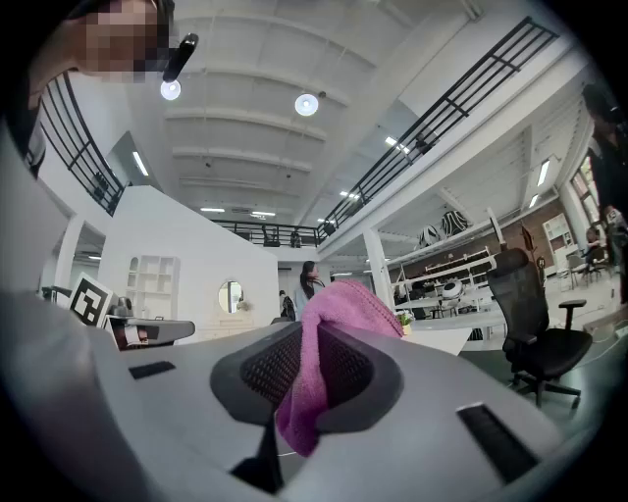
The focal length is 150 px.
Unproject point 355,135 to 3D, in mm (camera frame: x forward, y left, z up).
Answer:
(3523, -1222, 3215)

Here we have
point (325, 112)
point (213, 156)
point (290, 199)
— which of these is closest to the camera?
point (325, 112)

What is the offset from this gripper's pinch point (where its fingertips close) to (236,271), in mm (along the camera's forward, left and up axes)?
(2536, 1443, -377)

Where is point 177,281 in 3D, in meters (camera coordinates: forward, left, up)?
(2.019, 2.366, -0.581)

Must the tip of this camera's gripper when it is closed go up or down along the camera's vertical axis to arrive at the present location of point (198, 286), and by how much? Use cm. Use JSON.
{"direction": "down", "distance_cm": 62.4}

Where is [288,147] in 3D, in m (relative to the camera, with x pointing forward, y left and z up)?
(4.920, 0.893, 3.824)

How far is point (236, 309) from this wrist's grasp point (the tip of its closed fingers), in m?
2.825

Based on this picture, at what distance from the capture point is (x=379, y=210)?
8.910ft

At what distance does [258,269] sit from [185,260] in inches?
55.61

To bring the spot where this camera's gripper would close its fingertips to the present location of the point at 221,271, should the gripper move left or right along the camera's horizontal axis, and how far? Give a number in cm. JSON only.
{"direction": "left", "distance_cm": 170.4}

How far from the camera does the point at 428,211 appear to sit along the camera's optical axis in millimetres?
2915

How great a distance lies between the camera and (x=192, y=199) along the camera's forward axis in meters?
6.327

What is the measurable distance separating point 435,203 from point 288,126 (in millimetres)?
4835

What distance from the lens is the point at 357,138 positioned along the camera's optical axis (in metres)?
3.480

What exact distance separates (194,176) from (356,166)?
23.372ft

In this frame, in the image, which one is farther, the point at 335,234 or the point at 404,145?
the point at 335,234

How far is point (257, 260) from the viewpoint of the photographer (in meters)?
2.911

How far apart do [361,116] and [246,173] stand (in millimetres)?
4840

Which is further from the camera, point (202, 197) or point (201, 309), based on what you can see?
point (202, 197)

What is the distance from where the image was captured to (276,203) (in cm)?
784.2

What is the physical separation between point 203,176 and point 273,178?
10.358 ft

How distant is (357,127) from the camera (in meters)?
3.406

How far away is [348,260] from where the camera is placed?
5.741m

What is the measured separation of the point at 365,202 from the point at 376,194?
0.312m

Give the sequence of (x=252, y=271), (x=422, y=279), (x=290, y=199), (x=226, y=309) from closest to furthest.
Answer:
(x=422, y=279) → (x=226, y=309) → (x=252, y=271) → (x=290, y=199)

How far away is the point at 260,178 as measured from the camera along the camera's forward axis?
604.2 cm

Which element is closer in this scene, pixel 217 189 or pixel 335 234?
pixel 335 234
